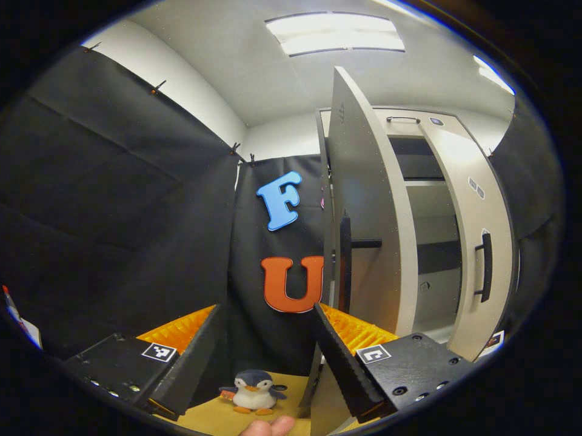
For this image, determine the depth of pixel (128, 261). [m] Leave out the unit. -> 0.386
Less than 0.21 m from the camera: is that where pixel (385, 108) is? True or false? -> False.
